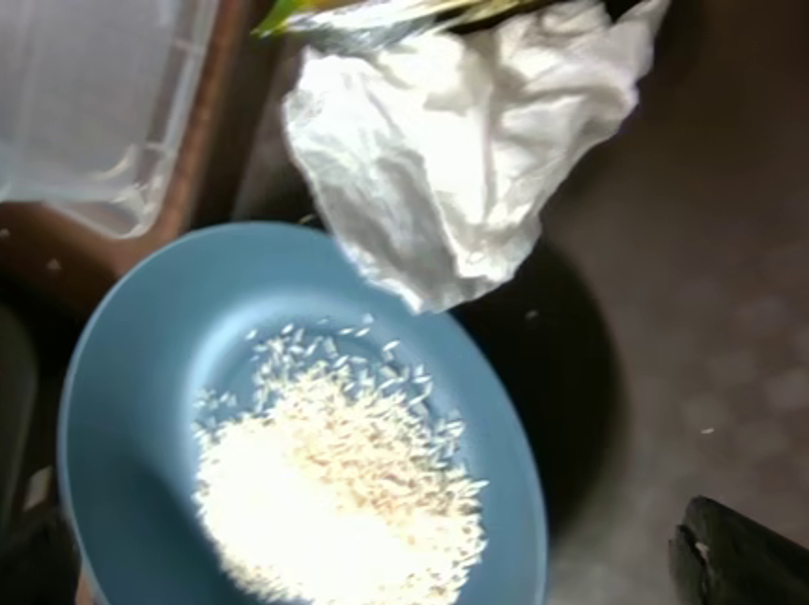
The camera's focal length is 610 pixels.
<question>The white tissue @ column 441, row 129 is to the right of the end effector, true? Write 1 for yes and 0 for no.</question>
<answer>1</answer>
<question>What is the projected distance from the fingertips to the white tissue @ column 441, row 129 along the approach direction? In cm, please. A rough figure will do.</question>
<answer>11</answer>
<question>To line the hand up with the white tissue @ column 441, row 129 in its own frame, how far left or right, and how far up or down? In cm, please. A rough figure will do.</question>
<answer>2 right, then 5 up</answer>
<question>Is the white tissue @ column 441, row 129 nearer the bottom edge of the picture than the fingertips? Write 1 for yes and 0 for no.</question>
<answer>0</answer>
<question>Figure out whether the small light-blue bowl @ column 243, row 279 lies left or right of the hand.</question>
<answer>left</answer>
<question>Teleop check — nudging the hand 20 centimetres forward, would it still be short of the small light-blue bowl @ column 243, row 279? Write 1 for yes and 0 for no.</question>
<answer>0</answer>
